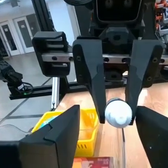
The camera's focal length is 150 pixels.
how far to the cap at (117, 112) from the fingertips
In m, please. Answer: That's about 0.018 m.
